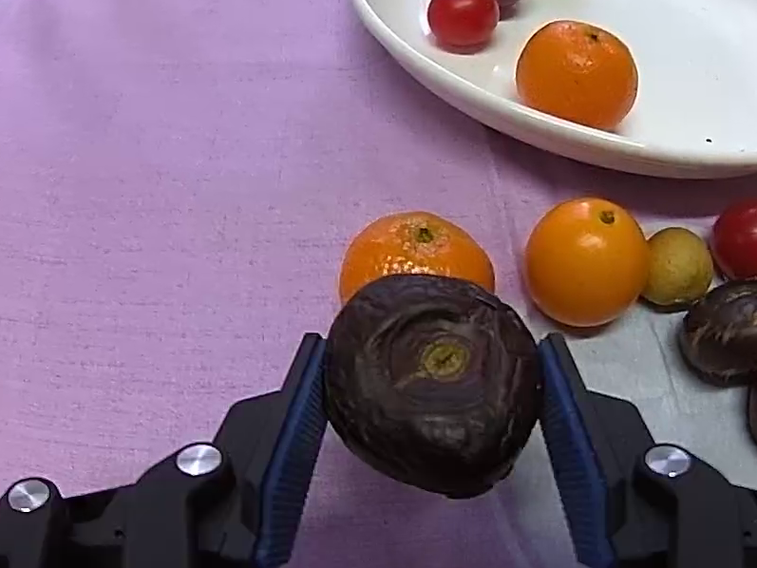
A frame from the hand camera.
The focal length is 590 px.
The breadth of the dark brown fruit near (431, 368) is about 4.3 cm.
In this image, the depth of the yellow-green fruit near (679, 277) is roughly 16.8 cm.
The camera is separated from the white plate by 25.8 cm.
